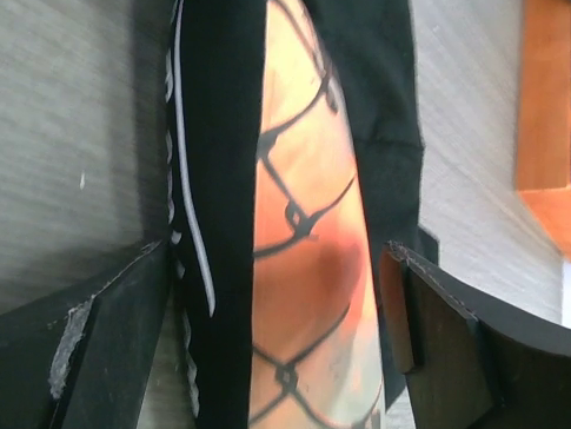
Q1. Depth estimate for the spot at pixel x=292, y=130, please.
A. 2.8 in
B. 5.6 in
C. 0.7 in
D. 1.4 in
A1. B.

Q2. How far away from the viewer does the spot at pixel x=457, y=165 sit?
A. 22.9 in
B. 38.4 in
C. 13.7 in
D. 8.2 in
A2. C.

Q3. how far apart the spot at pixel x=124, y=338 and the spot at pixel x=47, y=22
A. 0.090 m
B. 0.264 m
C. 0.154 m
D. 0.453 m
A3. A.

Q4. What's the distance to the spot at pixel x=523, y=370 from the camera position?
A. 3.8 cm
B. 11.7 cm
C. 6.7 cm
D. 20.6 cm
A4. C.

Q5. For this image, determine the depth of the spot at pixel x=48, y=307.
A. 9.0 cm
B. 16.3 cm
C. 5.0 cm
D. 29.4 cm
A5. A.

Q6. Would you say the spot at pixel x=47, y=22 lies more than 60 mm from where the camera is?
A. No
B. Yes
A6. B.

